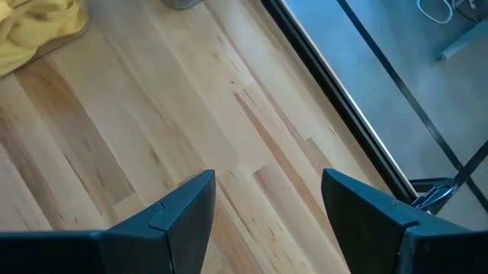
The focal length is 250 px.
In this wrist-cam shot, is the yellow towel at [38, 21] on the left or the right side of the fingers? Confirmed: left.
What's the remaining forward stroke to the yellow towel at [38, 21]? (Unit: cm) Approx. 20.0 cm.
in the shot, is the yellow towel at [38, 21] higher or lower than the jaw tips In the shot, the yellow towel at [38, 21] appears higher than the jaw tips.
